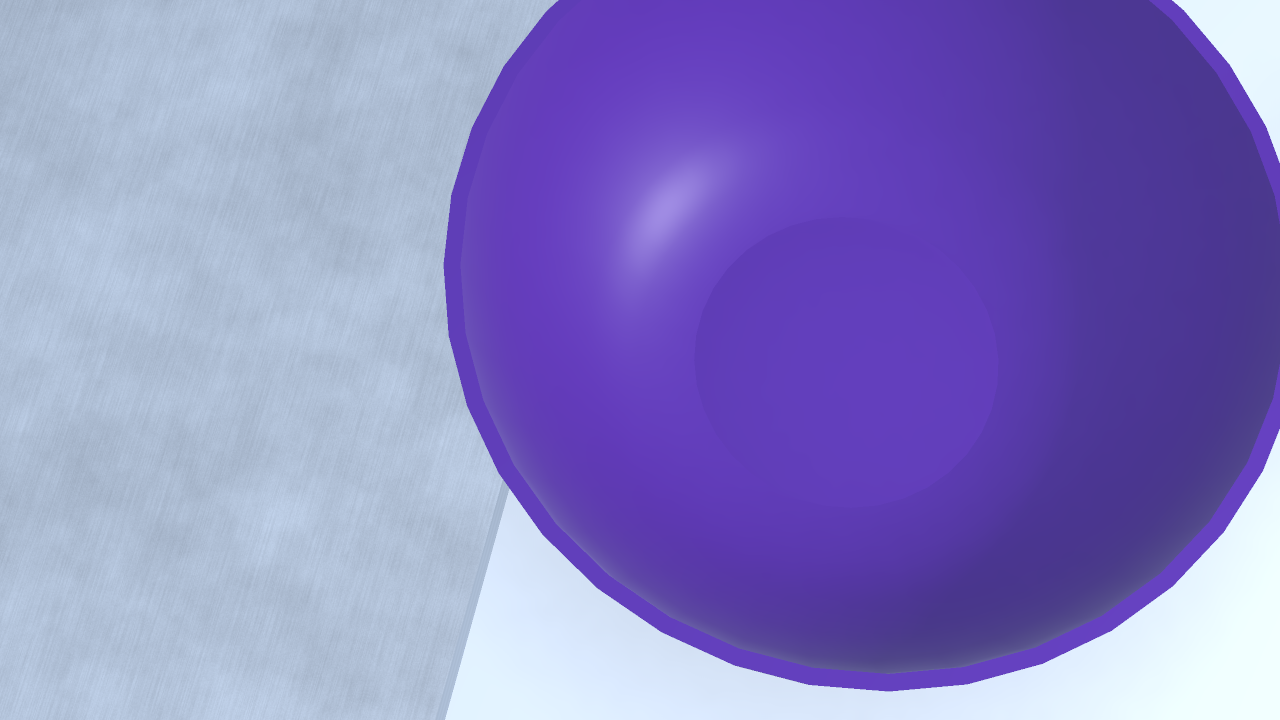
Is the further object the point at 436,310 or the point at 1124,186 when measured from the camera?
the point at 436,310

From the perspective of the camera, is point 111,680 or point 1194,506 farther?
point 111,680

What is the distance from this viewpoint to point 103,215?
145.3 cm

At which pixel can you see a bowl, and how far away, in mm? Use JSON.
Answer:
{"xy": [871, 319], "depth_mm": 498}

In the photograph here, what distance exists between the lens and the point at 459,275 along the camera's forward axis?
440 millimetres

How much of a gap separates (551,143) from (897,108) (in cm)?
7.4

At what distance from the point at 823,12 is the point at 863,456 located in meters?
0.09

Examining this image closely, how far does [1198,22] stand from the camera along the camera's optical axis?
52.3 cm

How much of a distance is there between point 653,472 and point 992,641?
0.250ft

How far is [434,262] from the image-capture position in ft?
4.74

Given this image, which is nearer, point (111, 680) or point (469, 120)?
point (111, 680)

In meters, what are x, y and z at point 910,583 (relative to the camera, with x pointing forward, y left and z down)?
(0.474, -0.051, 0.042)

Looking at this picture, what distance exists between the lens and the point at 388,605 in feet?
4.54

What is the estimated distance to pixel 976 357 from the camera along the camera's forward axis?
19.53 inches

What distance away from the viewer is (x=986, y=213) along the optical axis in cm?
50.2

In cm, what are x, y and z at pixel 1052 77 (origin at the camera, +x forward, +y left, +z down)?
(48.5, -8.0, -5.5)

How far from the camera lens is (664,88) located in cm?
48.8

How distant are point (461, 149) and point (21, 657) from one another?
1.258 feet
